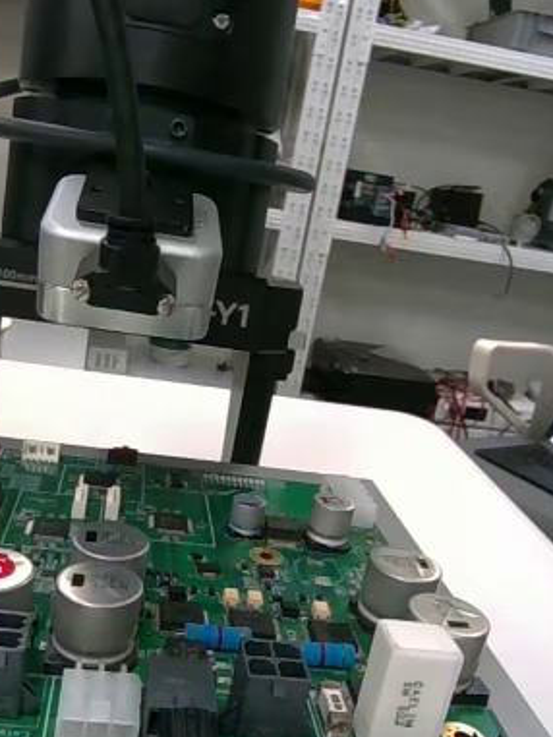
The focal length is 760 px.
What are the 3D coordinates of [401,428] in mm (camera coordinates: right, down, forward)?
(141, 70, 881)

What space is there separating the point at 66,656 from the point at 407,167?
279.9cm

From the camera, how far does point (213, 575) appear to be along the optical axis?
198mm

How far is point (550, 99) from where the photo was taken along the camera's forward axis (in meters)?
2.838

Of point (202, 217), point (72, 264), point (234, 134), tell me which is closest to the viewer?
point (72, 264)

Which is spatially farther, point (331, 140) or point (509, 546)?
point (331, 140)

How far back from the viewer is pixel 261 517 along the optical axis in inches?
8.89

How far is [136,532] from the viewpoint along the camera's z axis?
0.182 metres

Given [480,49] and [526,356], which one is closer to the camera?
[526,356]

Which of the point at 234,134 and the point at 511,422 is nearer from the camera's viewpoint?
the point at 234,134

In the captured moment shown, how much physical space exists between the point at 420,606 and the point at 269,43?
161 mm

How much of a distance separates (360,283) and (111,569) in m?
2.752

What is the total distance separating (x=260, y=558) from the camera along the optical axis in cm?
21.2

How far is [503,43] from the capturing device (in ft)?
8.492

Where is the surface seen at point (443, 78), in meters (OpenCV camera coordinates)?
(0.569, -0.993, 2.774)

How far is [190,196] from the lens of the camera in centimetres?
18.9

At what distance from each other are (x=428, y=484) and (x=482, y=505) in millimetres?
52

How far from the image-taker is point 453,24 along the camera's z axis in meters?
2.945

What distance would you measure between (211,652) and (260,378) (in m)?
0.115

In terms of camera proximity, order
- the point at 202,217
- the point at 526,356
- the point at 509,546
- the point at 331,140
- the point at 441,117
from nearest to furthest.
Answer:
the point at 202,217
the point at 509,546
the point at 526,356
the point at 331,140
the point at 441,117

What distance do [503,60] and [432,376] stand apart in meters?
1.058

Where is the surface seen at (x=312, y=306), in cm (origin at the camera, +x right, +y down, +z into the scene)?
(11.1, -19.4, 250.0)

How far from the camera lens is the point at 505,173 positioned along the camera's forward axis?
9.350 ft
